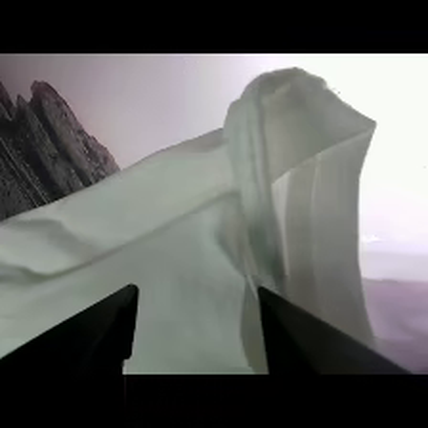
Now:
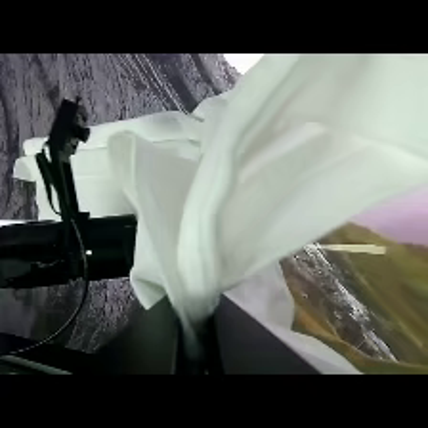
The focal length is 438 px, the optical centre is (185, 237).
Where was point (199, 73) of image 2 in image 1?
[55, 147]
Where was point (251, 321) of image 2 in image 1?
on the gripper
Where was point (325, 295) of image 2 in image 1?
out of view
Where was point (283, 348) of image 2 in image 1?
on the gripper
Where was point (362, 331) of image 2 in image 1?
out of view
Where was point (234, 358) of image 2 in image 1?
on the gripper
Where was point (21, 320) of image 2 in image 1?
out of view
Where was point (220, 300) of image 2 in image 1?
on the gripper
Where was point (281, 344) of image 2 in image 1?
on the gripper
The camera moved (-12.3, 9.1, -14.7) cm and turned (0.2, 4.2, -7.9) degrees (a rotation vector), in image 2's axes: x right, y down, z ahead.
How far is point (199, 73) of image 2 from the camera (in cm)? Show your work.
In image 1: (55, 147)
Lens distortion: small
With the camera's turn undone = (55, 147) rotated by (-0.2, -4.2, 7.9) degrees = (33, 127)
Parallax in x = 33 − 199 = -166 px
Pixels from centre = 33 − 185 = -152 px
Depth = (focal length × move right − pixels from centre × move ahead) / parallax = (438 × (-12.3) − (-152) × (-14.7)) / (-166) = (-5387.4 − 2234.4) / (-166) = -7621.8 / (-166) = 45.9 cm
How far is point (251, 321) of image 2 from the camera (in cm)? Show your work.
In image 1: it moves with the camera, so can't triangulate
Depth ≈ 12.9 cm
